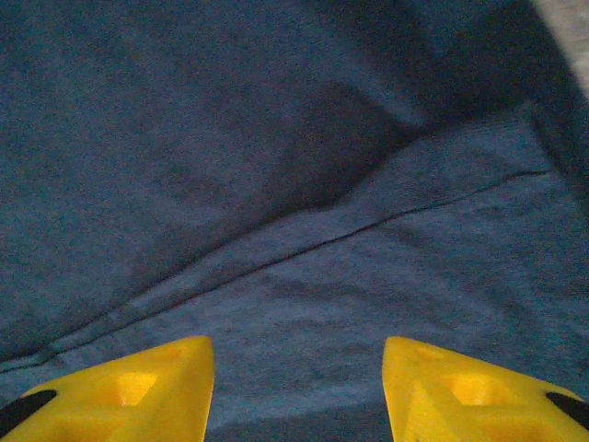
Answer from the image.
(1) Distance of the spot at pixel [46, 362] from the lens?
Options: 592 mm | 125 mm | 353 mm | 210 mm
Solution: 210 mm
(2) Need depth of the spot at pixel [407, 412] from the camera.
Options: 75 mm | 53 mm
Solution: 75 mm
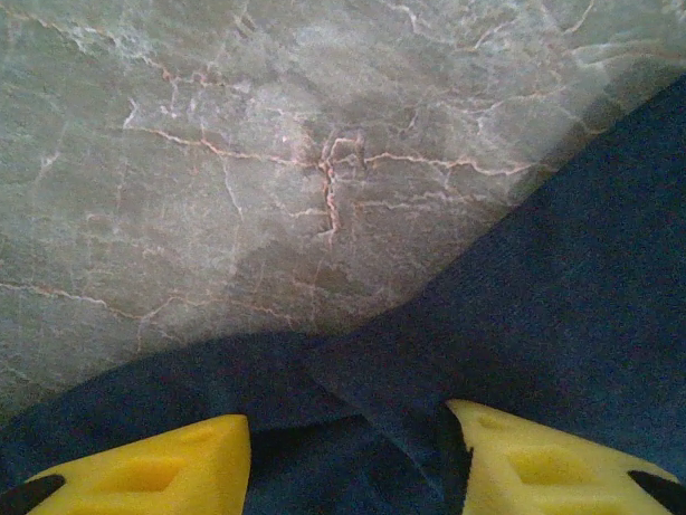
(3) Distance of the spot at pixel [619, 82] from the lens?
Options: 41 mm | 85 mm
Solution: 85 mm
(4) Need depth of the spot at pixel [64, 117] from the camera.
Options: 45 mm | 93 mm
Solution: 93 mm
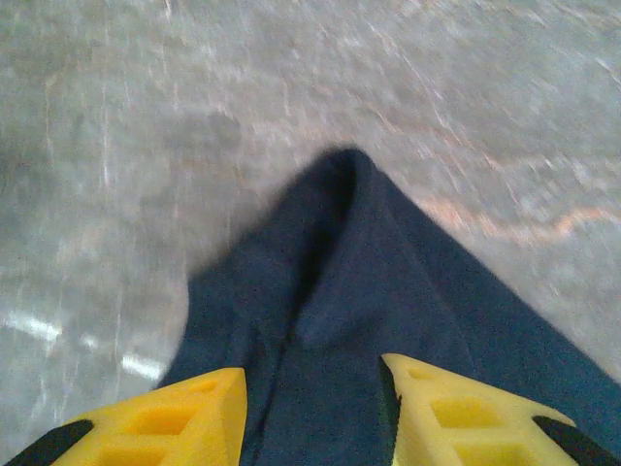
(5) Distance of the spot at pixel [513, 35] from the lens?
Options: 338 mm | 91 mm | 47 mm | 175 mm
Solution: 175 mm
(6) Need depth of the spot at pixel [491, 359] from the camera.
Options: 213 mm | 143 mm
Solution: 213 mm
